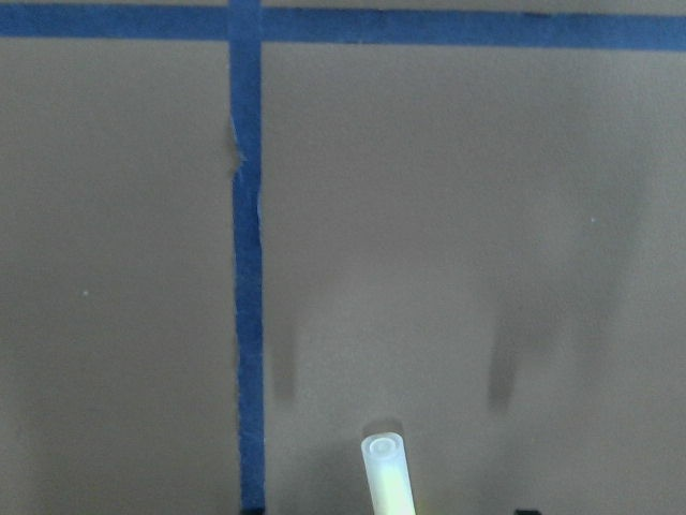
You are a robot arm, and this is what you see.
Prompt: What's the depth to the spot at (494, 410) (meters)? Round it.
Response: 0.18m.

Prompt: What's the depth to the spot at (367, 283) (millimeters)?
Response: 174mm.

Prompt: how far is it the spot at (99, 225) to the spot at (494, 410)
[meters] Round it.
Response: 0.16m.

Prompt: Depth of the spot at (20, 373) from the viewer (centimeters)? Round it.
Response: 19cm.

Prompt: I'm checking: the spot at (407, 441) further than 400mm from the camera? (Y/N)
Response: N.

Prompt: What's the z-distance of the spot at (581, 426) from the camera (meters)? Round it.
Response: 0.19m.

